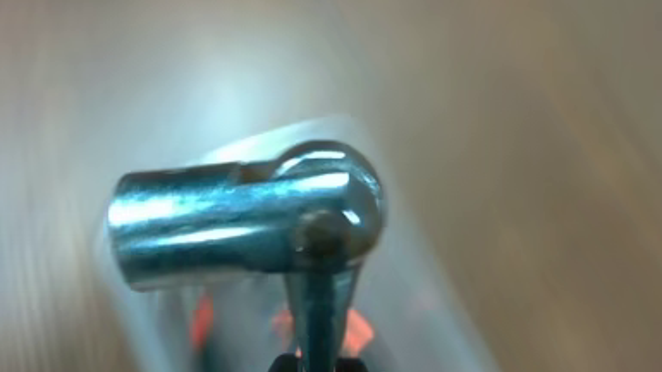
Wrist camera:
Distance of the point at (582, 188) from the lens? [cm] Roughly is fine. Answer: About 54cm.
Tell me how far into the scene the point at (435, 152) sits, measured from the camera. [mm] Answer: About 526mm.
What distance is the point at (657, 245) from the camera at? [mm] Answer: About 534mm.
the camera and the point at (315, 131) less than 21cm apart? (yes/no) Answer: No.
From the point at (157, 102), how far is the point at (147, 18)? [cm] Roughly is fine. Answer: About 9cm.
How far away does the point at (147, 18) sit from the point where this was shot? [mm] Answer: About 519mm.
